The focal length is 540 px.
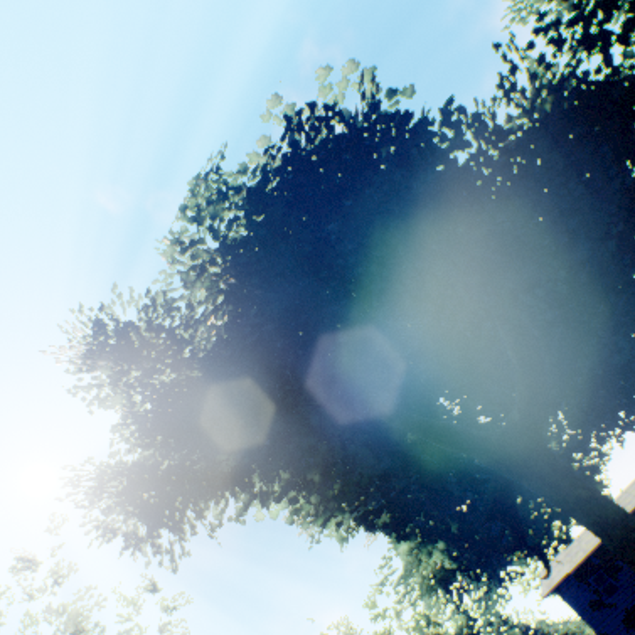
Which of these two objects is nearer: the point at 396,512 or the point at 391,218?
the point at 391,218

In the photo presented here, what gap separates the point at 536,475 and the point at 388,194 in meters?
12.9

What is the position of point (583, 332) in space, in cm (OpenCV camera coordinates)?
(984, 70, 2077)

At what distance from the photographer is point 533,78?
20.4 metres

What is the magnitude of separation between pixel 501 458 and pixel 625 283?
981cm

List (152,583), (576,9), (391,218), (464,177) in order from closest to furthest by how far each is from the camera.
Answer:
1. (464,177)
2. (391,218)
3. (576,9)
4. (152,583)

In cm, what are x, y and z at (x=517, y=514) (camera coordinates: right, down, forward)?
(973, 966, 2567)

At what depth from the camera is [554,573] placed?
3538 cm

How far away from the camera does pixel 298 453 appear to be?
63.2 feet

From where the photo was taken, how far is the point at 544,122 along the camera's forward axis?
20167 mm

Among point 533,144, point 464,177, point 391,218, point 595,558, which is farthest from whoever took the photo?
point 595,558

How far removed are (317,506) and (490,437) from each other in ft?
35.4

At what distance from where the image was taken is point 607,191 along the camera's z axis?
20.0 meters

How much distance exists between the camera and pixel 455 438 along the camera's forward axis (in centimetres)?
2046

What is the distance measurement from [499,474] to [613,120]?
14.9m

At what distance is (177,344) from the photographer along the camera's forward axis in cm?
1964

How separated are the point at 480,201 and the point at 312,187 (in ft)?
17.6

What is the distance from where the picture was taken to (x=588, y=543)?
34.6m

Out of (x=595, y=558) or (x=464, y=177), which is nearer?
(x=464, y=177)

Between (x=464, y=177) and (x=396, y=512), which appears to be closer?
(x=464, y=177)

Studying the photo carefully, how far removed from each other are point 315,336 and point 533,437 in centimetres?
994

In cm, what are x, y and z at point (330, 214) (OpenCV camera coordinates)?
(42, -349, 1986)

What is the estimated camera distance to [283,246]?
19.5 meters
